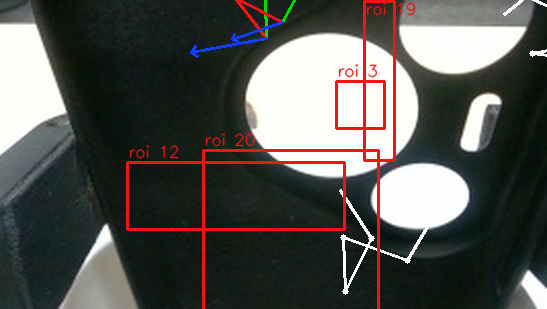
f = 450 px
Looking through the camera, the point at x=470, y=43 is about 27.5 centimetres away.
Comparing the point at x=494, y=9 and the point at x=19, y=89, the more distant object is the point at x=494, y=9.
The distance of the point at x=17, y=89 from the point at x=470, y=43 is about 29.1 centimetres.
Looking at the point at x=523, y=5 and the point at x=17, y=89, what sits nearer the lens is the point at x=17, y=89.
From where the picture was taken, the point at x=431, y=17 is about 121.6 centimetres away.
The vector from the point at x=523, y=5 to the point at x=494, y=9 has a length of 8.0 centimetres.
